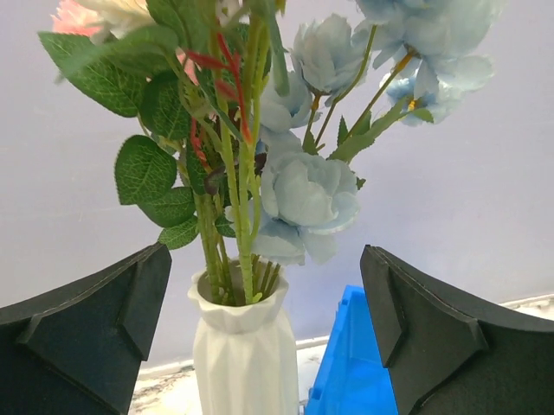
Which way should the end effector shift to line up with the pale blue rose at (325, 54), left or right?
Right

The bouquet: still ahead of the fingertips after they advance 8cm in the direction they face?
No

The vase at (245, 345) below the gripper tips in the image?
Yes

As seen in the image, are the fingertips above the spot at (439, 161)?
No

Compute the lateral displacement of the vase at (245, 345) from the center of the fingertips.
1.6cm left

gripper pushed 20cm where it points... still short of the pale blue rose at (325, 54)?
No

